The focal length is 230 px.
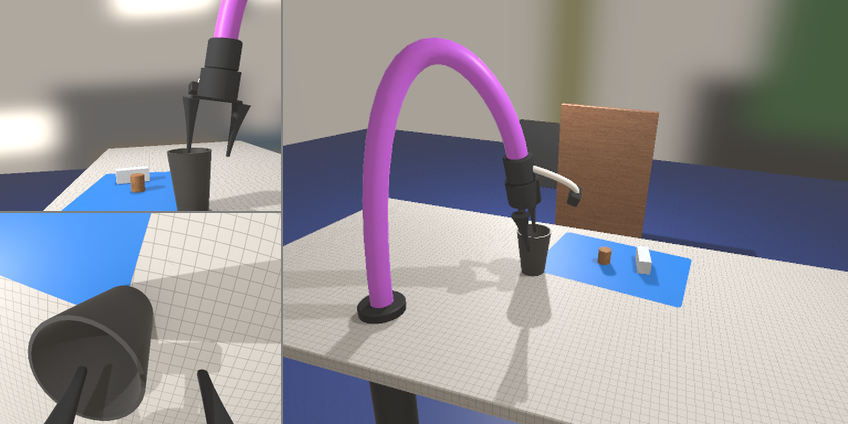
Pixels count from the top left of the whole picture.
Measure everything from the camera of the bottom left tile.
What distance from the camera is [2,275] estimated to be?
10.07 inches

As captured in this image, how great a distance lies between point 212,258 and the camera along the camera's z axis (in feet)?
0.660

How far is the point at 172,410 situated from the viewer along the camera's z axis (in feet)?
0.926

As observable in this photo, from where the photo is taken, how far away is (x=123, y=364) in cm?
20.5

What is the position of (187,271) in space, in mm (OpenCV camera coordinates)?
(44, -44, 211)

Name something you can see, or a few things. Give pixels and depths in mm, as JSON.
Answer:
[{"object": "cup", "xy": [97, 352], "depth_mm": 215}]

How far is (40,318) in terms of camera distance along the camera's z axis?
0.879ft

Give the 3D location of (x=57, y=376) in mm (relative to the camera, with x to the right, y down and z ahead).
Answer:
(-65, 45, 170)

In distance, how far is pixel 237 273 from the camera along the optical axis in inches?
7.93

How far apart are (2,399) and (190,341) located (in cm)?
35.8

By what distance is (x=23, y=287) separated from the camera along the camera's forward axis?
0.256 metres

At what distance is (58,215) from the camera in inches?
8.39
